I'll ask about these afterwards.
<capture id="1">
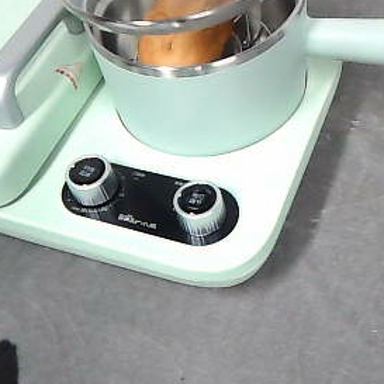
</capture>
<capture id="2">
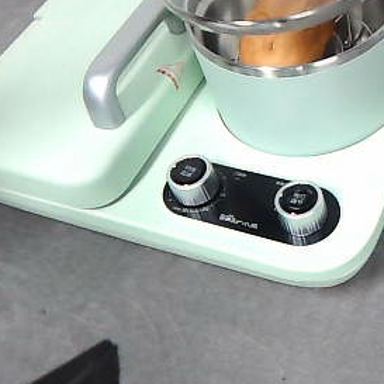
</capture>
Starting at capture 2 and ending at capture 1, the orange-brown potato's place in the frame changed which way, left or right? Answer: left
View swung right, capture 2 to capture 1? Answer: yes
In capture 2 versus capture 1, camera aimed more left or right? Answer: left
